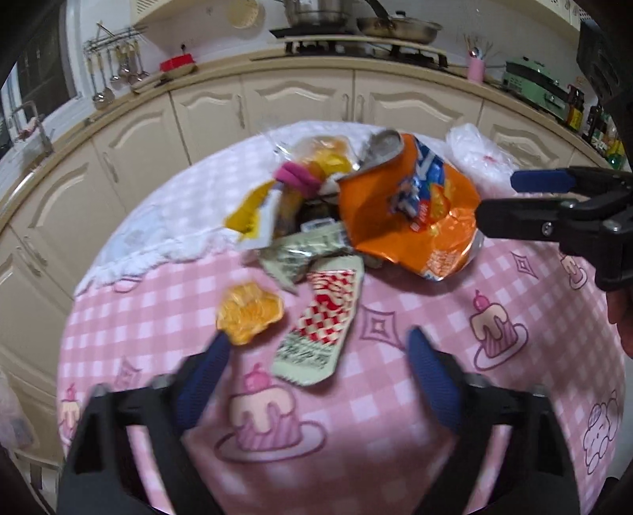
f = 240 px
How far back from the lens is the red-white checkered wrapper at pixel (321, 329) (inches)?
I'd say 4.7 in.
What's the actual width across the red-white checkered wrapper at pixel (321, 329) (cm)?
Just about 2.5 cm.
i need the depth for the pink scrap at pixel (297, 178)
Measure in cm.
13.8 cm from the camera.
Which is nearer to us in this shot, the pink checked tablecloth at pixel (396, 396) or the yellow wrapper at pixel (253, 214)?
That would be the pink checked tablecloth.
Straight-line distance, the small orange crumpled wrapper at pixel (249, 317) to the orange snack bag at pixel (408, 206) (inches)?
Approximately 4.6 in.
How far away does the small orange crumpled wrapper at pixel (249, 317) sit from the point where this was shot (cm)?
About 12.6 cm.
